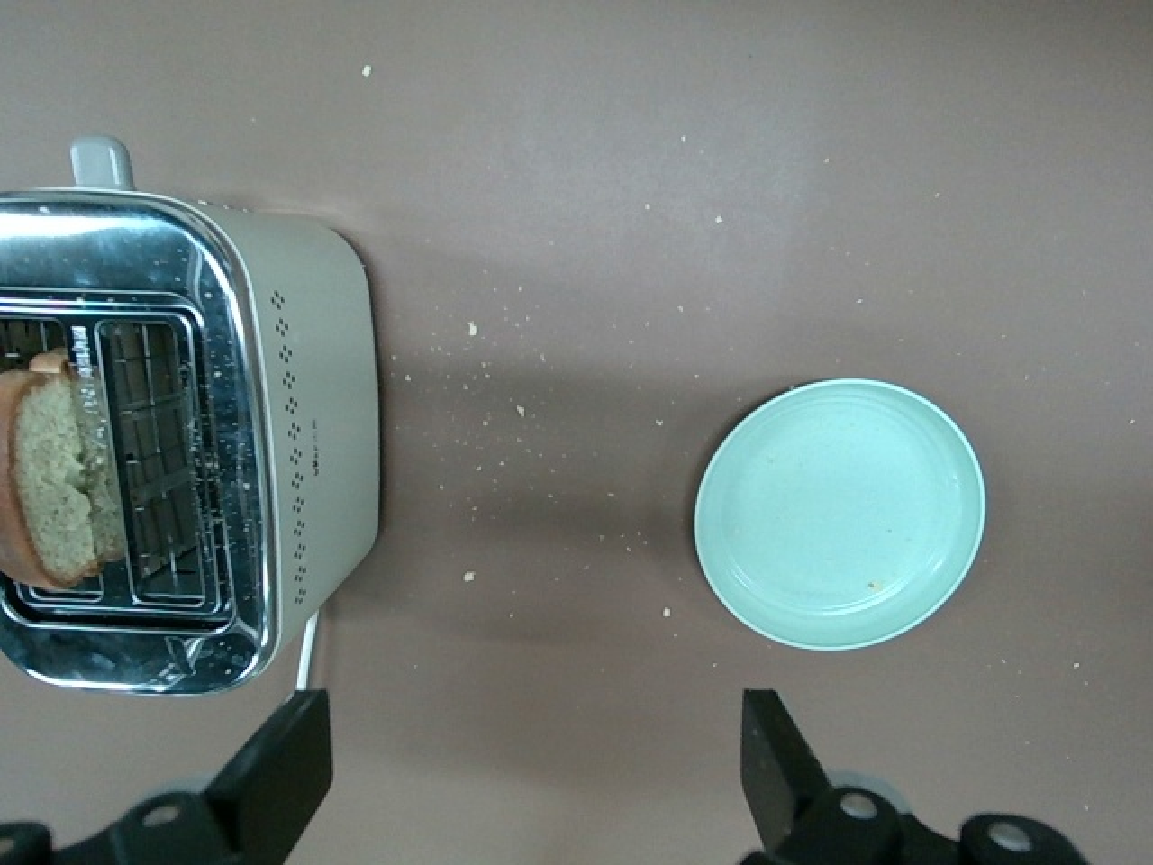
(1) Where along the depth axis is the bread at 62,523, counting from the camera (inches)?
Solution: 12.3 inches
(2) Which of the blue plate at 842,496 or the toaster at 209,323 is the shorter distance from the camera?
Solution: the toaster
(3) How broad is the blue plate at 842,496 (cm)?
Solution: 20.0 centimetres
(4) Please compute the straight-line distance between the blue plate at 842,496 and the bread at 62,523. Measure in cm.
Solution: 45.8 centimetres
